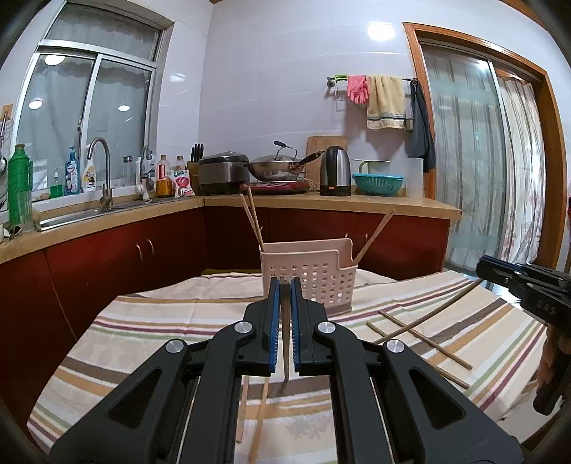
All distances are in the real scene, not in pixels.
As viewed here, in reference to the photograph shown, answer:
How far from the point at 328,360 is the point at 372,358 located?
0.017 meters

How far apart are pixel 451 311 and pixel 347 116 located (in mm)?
1237

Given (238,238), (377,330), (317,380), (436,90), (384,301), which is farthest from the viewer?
(436,90)

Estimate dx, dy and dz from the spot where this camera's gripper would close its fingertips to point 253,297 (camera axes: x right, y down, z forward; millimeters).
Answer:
(-77, 126, 376)

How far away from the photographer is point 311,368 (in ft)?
0.210

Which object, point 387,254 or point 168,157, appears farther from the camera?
point 168,157

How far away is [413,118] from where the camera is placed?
0.993m

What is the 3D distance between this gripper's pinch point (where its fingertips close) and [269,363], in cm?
6.9

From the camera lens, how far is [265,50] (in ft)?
4.188

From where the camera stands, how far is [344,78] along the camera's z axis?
108.9 centimetres

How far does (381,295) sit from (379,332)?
141 millimetres

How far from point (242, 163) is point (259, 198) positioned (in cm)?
40.0

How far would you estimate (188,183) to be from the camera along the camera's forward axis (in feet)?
3.964

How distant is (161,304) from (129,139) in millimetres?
1403

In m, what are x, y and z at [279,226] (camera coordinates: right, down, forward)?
(-0.026, -0.016, 0.910)

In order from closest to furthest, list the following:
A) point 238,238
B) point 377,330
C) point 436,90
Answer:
point 377,330, point 238,238, point 436,90

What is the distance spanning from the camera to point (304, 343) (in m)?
0.072

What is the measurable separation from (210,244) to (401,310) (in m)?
0.934

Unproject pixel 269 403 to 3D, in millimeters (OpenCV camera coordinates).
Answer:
(-22, 225, 221)

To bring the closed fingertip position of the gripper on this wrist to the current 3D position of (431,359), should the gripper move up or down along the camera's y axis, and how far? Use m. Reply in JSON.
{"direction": "down", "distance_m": 0.178}

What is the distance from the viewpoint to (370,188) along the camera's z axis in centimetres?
103.6

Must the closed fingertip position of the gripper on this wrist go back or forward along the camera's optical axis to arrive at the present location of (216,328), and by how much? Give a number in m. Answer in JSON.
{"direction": "forward", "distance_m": 0.248}

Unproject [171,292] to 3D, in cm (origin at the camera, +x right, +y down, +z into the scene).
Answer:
(-31.5, 17.0, 52.6)

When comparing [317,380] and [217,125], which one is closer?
[317,380]

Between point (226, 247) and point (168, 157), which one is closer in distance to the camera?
point (226, 247)

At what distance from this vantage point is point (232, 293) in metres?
0.529

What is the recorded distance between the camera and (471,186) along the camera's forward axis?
114.7 centimetres
